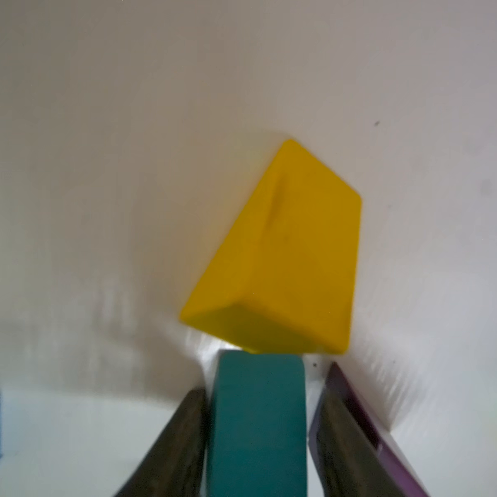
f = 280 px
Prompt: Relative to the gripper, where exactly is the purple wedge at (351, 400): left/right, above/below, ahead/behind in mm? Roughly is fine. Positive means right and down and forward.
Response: [29, -5, -2]

